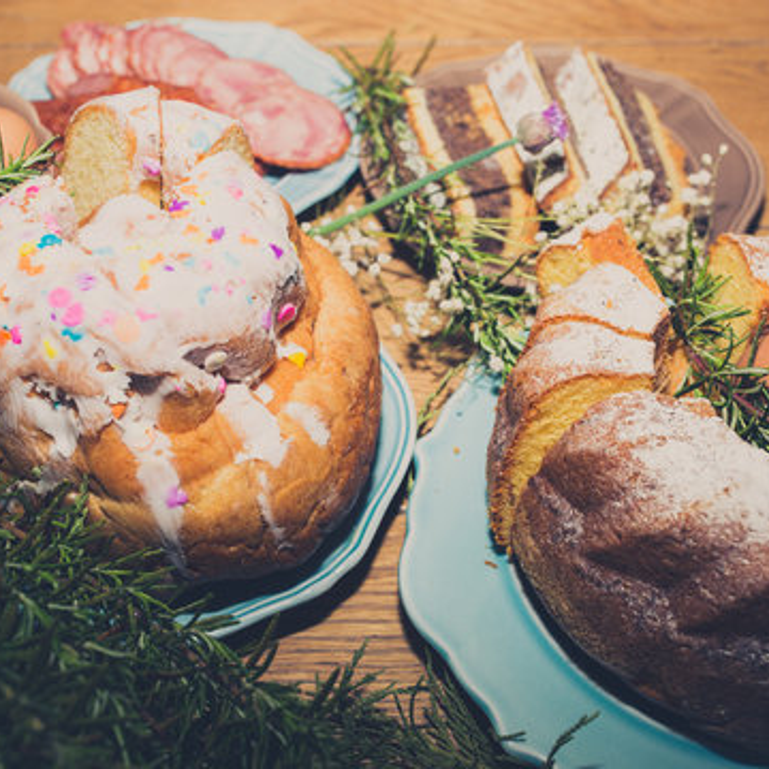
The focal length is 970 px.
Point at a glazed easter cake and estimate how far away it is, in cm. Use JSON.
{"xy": [165, 340], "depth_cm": 37.0}
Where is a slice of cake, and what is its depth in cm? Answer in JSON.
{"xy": [481, 180], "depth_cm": 55.7}
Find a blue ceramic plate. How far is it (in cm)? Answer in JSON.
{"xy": [257, 50], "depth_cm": 62.3}
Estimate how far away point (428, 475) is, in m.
0.462
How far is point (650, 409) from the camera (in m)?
0.395
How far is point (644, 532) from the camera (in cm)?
37.9
